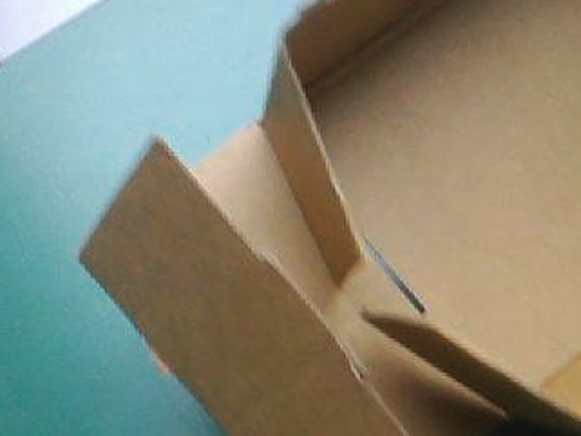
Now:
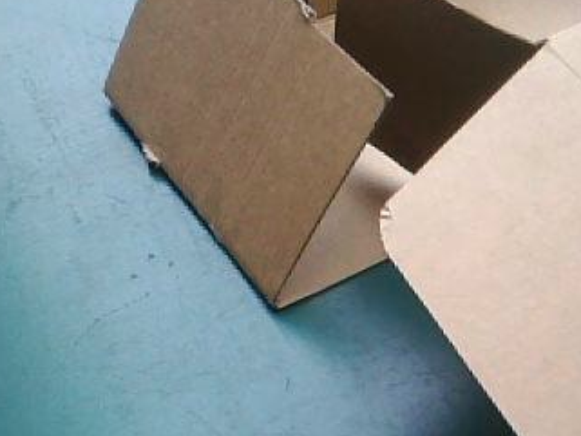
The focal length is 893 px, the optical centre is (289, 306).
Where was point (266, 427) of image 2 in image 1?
out of view
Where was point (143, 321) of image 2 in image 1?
out of view
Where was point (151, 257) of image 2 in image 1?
out of view
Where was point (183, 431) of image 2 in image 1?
out of view
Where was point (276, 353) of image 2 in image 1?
out of view
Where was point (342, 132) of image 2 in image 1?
out of view
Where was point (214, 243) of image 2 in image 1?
out of view
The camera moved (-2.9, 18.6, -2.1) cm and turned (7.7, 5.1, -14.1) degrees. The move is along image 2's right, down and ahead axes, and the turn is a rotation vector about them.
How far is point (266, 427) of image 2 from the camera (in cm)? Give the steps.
Match in image 1: out of view, so can't triangulate
Depth by eye ≈ 33.4 cm
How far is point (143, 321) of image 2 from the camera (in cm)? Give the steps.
Match in image 1: out of view, so can't triangulate
Depth by eye ≈ 37.3 cm
